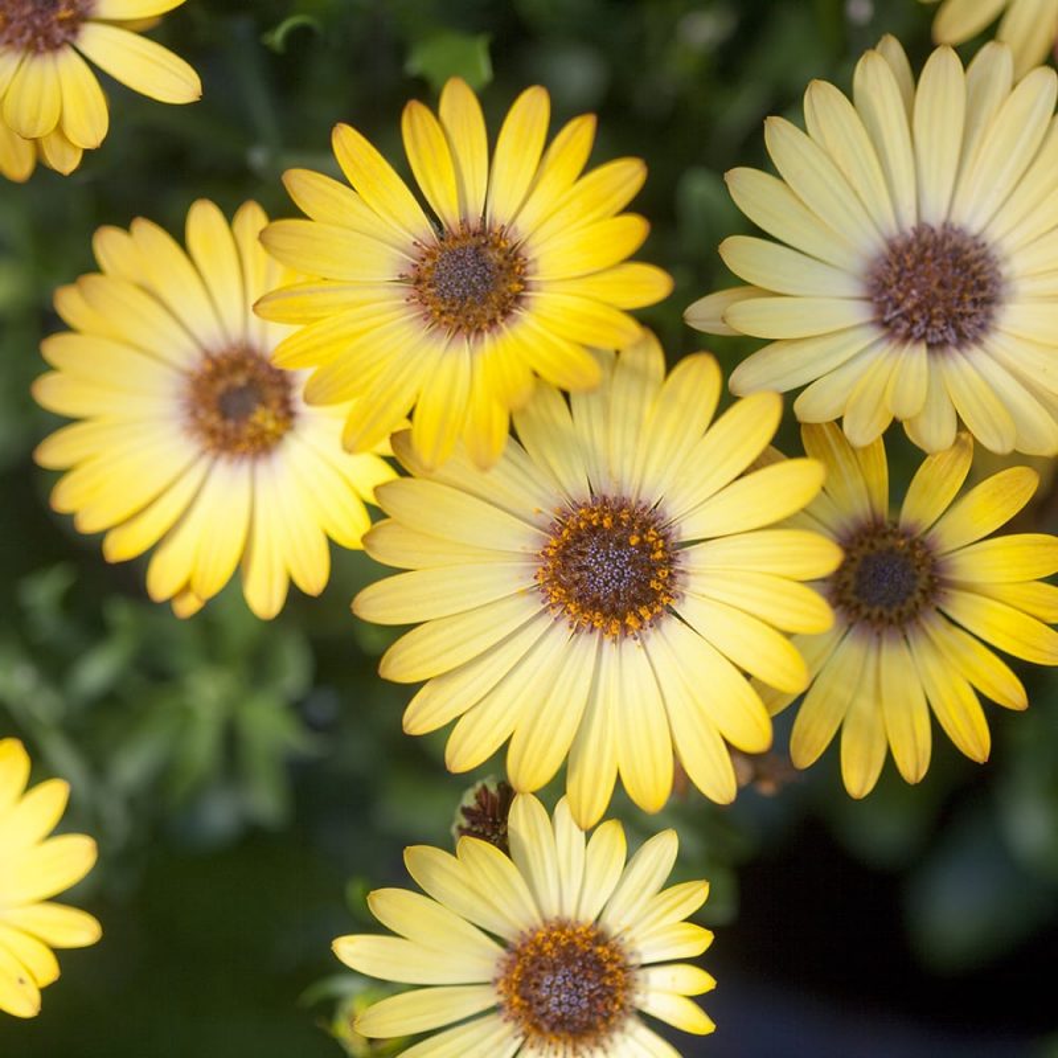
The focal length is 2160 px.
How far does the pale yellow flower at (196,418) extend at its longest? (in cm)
5.0 centimeters

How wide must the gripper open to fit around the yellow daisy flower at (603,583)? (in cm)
5.3 centimeters

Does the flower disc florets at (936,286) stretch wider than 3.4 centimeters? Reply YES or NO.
NO

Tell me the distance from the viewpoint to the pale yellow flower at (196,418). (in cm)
27.0 centimeters

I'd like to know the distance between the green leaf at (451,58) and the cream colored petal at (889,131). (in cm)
5.3 centimeters

